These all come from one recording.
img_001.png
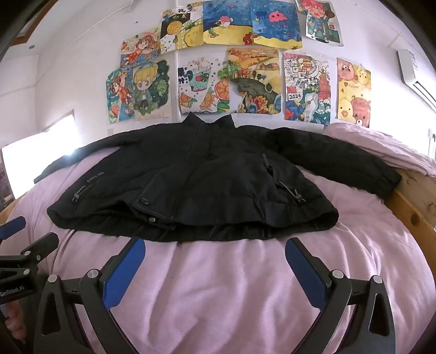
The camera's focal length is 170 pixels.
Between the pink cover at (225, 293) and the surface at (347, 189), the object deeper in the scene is the surface at (347, 189).
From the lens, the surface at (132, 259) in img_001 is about 3.2 inches away.
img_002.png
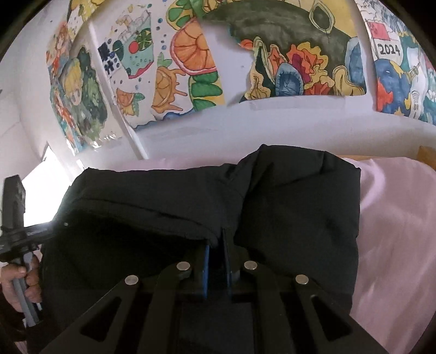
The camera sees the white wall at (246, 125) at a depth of 11.8 inches.
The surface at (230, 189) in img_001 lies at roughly 8.5 inches from the camera.
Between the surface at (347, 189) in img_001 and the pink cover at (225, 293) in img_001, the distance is 12.6 inches.
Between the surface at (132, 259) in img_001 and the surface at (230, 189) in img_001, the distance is 6.1 inches.
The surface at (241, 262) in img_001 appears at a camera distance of 6.0 inches.
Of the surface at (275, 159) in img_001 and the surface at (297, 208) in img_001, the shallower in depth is the surface at (297, 208) in img_001.
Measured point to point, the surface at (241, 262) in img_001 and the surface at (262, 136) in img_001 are 19.3 inches apart.
